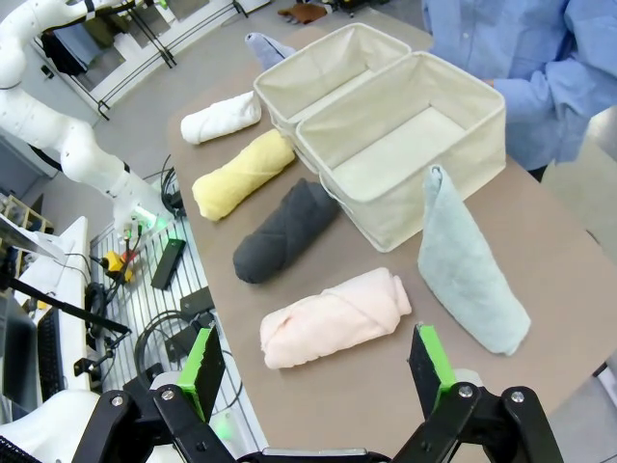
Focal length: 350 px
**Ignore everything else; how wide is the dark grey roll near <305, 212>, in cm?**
8.2 cm

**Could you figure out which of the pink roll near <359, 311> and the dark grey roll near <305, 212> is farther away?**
the dark grey roll

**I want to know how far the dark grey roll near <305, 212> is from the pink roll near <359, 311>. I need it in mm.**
199 mm

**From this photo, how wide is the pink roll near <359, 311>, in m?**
0.083 m

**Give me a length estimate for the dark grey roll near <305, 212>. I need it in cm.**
20.1 cm

